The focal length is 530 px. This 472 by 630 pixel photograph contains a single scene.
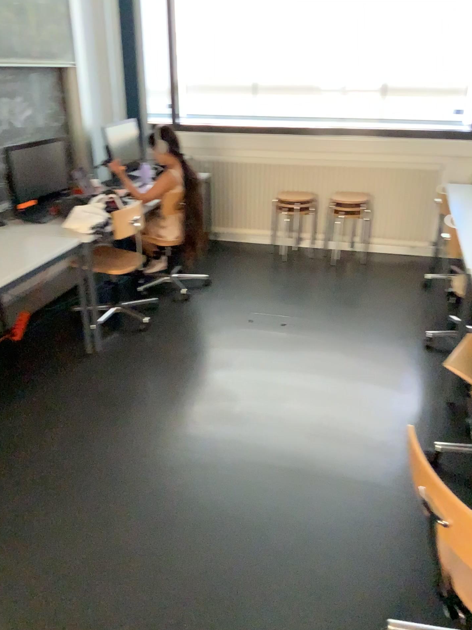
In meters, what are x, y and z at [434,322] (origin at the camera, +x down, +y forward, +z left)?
(0.06, 3.65, -1.37)

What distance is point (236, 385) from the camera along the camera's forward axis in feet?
9.66

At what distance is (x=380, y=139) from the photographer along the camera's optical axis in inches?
185

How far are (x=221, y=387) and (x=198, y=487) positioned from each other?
78 centimetres

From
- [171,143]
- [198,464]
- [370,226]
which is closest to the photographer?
[198,464]

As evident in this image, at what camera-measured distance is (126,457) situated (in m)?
2.38

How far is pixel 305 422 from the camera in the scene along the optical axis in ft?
8.64

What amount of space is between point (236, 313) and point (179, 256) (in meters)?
0.65

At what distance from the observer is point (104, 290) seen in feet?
11.7

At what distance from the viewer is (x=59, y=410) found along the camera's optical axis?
8.91 feet

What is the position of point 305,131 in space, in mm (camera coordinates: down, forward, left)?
(-1707, 4903, -648)

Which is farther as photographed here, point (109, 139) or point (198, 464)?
point (109, 139)

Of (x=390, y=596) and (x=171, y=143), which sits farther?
(x=171, y=143)

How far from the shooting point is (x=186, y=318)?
3.74m

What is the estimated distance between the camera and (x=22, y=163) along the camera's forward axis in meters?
3.29

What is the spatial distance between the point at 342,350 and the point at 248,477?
4.22ft

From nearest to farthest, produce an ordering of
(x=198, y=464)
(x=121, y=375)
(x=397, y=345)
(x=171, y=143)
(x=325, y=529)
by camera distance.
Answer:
(x=325, y=529), (x=198, y=464), (x=121, y=375), (x=397, y=345), (x=171, y=143)

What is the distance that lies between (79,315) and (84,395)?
2.88ft

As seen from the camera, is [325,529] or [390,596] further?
[325,529]

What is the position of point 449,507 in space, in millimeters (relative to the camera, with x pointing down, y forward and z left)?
(440, 1218, -490)

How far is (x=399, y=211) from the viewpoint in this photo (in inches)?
187

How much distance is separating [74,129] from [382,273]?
2.76 meters

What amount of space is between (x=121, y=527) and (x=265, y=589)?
59cm
